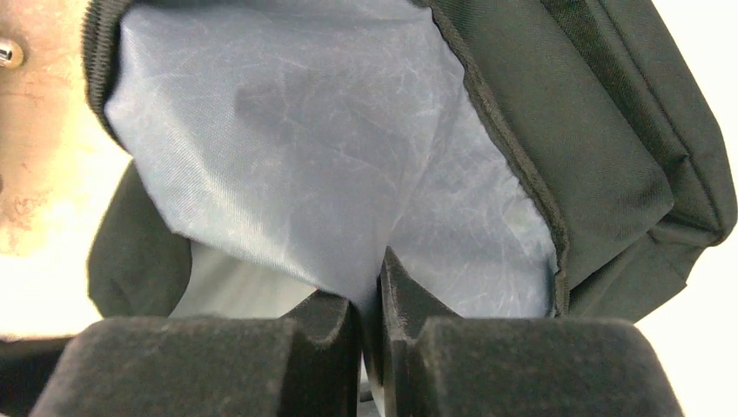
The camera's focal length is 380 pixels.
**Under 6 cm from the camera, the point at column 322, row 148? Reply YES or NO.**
NO

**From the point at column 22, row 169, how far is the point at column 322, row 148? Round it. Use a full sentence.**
Between the point at column 22, row 169 and the point at column 322, row 148, the distance is 39 cm.

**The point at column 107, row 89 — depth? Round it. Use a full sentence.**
The point at column 107, row 89 lies at roughly 10 cm from the camera.

